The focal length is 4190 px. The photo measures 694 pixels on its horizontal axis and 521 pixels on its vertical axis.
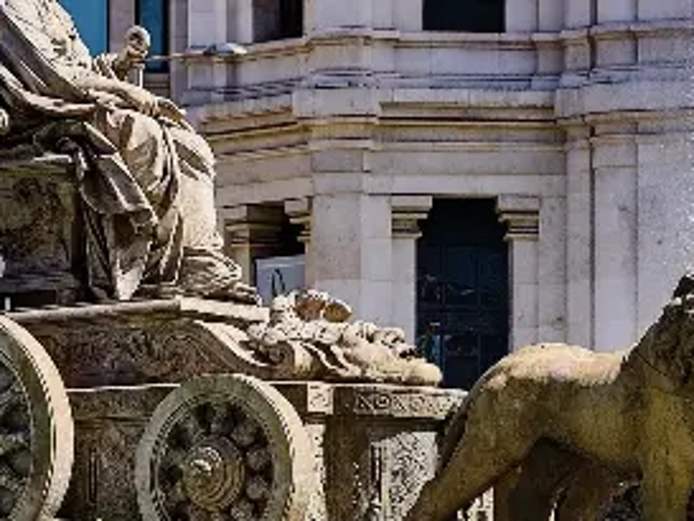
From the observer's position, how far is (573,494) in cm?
2607

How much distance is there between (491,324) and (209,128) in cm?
509

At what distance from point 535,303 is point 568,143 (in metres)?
2.33

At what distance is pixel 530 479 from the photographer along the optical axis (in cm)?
2555

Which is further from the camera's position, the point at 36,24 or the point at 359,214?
the point at 359,214

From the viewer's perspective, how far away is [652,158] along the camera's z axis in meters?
57.5

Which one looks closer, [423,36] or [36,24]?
[36,24]

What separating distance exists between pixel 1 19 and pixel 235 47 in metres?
33.4

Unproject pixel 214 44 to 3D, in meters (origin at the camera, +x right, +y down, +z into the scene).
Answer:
(-1.90, -3.10, 60.15)

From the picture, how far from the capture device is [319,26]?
59.0 m

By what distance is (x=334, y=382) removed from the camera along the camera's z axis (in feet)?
81.3

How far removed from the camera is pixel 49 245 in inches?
1004

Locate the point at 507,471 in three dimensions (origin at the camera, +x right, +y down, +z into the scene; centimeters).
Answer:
(94, 124, 2466)

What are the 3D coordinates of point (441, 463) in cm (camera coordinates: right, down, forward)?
(56, 121, 2489)

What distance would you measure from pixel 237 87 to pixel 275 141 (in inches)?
50.6

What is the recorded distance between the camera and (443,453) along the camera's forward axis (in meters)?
24.9

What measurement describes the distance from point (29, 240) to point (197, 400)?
2030 mm

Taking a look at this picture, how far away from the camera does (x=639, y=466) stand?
79.2ft

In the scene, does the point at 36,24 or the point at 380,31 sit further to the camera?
the point at 380,31

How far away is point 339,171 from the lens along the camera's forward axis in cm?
5844

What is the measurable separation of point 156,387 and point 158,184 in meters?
1.44
